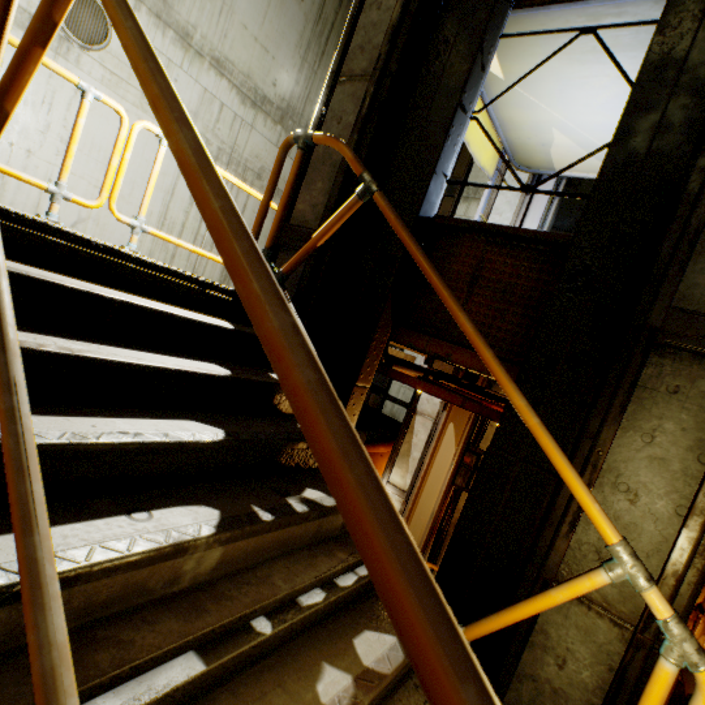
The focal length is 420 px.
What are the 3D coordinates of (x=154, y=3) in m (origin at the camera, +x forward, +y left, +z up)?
(7.88, 3.45, 6.10)

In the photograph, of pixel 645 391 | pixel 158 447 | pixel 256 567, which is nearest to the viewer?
pixel 158 447

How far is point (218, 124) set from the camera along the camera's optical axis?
9343 mm

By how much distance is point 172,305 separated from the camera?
9.66 feet

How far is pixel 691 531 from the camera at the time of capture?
6.26 ft

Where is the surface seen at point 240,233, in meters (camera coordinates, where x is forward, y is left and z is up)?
(0.87, 0.22, 0.24)

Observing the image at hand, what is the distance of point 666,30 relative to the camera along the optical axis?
270 cm

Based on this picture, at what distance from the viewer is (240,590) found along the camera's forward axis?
1.79 m

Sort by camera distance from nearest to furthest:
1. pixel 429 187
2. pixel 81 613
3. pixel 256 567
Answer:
pixel 81 613
pixel 256 567
pixel 429 187

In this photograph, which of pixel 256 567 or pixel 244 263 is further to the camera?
pixel 256 567

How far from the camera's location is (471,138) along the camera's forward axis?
17.9 ft

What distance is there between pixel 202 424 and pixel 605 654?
2.47 meters

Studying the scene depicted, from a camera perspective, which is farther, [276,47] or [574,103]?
[276,47]

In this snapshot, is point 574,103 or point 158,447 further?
point 574,103

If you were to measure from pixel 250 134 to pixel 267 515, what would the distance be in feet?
32.8

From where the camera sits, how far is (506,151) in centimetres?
614

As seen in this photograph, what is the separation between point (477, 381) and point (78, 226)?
24.9ft

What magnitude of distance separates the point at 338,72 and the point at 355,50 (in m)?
0.23

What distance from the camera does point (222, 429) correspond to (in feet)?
7.50

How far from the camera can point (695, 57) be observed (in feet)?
8.48

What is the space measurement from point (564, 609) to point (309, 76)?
12003 millimetres

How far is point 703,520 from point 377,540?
2198 mm

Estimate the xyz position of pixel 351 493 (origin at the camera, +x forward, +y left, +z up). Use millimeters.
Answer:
(605, 1, -209)
